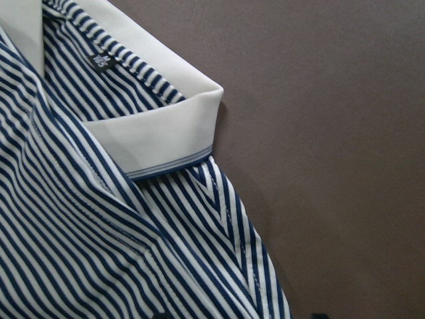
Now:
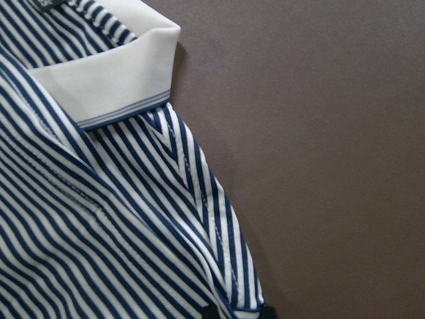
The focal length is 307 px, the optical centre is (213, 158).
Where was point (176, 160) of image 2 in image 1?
[218, 211]
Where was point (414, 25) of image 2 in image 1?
out of view
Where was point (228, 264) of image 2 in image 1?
[266, 309]
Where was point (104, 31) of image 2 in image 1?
[154, 90]
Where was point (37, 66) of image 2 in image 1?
[90, 117]
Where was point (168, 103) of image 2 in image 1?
[210, 156]
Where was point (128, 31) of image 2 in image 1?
[176, 91]
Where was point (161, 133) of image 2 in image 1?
[205, 186]
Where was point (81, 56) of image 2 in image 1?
[131, 110]
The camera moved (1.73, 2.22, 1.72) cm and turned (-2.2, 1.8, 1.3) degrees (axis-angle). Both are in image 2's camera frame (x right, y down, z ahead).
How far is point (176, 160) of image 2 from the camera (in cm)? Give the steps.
Match in image 1: (218, 211)
Lens distortion: small
With the camera's turn undone = (218, 211) rotated by (2.2, -1.8, -1.3) degrees = (209, 199)
Disparity in y = 199 − 160 = 39 px
Pixels from centre = 199 − 158 = 41 px
Depth = (focal length × move down − pixels from centre × move ahead) / disparity = (307 × 2.22 − 41 × 1.72) / 39 = (681.54 − 70.52) / 39 = 611.02 / 39 = 15.7 cm
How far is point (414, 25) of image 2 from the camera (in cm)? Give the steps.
Match in image 1: out of view, so can't triangulate
Depth ≈ 17.2 cm
